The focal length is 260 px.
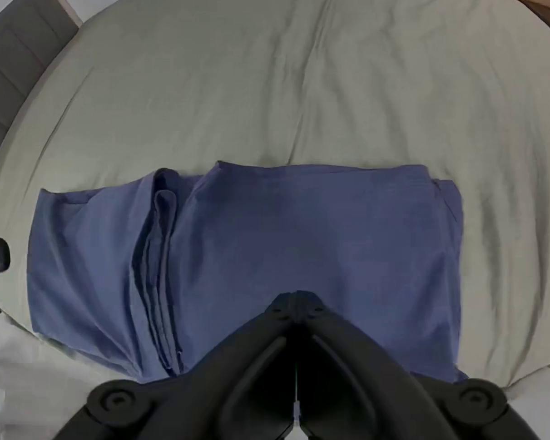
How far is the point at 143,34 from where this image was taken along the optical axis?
393 mm

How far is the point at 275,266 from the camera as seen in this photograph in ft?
0.495

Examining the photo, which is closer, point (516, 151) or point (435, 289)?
point (435, 289)

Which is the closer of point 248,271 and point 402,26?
point 248,271

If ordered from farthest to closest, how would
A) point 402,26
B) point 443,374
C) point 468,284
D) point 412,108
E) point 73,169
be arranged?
point 73,169 > point 402,26 > point 412,108 > point 468,284 > point 443,374

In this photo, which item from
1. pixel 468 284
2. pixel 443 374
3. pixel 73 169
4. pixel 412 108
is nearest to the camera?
pixel 443 374

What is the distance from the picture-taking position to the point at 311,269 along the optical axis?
14.6 cm

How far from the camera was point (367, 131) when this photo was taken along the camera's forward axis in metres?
0.198

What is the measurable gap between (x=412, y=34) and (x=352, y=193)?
0.246m

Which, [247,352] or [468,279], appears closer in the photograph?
[247,352]

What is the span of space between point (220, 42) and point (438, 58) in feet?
0.933

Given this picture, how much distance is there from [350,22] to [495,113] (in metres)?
0.211

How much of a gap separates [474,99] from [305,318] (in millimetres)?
256

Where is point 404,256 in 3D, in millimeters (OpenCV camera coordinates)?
(74, 23, 136)

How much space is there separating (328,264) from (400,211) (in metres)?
0.054

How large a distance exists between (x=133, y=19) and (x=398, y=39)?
0.646 metres

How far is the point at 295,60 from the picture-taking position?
0.247 metres

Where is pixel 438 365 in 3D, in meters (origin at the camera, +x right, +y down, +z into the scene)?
(0.092, 0.089, 0.116)

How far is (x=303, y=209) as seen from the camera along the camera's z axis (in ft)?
0.524

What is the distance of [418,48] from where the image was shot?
21.7 centimetres

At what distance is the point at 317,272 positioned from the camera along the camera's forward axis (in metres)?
0.145

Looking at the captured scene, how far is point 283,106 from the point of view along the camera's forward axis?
22.7cm

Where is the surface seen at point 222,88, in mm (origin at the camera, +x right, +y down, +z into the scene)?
(-61, -145, 259)
